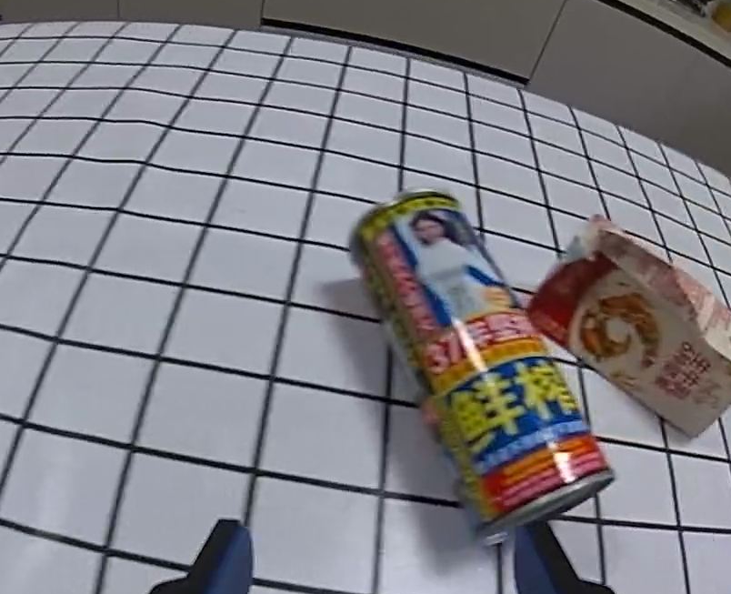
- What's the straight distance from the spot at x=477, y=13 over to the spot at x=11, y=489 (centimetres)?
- Roughly 152.1 cm in a straight line.
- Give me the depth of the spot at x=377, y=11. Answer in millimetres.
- Depth: 1381 mm.
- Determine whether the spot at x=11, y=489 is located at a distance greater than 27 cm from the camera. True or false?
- False
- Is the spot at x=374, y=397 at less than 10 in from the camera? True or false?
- True
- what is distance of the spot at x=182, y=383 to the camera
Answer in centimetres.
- The depth is 20.5 cm.
